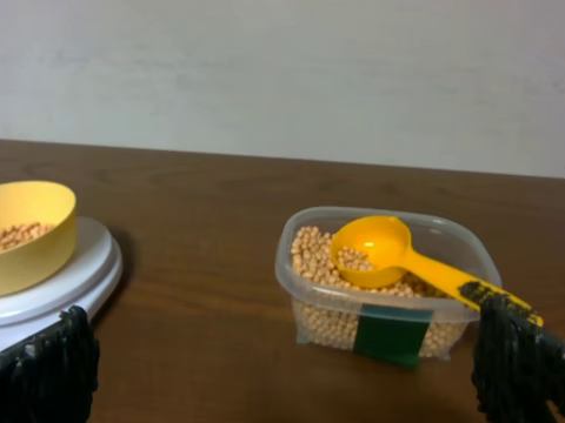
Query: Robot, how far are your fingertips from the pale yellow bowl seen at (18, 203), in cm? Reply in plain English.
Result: Approximately 34.5 cm.
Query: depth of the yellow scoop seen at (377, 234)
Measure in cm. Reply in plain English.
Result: I'd say 32.4 cm.
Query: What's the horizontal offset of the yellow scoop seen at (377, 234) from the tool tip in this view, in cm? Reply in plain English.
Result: Should be 8.3 cm to the right.
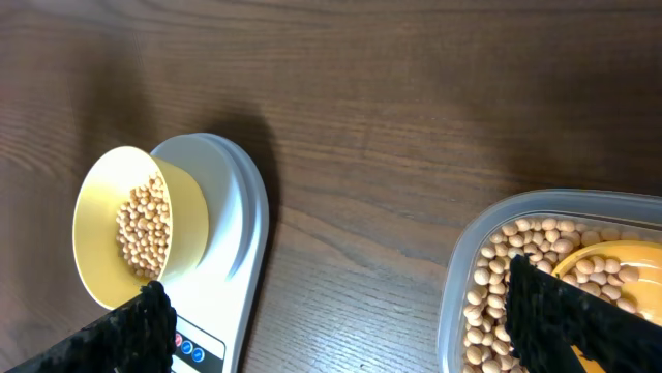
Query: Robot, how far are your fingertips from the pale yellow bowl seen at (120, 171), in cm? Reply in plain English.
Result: Approximately 24.7 cm.
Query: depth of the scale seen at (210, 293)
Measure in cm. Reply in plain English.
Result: I'd say 27.8 cm.
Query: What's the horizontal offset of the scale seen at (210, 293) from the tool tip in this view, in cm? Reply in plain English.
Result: Should be 9.8 cm to the left.
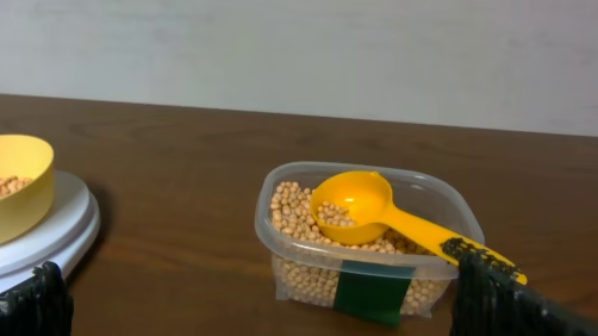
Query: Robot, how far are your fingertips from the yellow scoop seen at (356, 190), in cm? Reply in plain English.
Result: Approximately 24.5 cm.
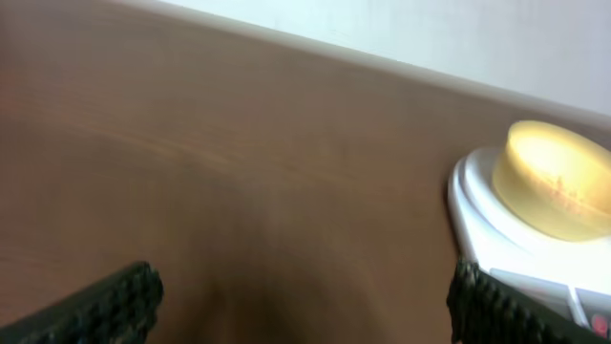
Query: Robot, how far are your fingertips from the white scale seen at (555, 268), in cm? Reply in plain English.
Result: Approximately 25.8 cm.
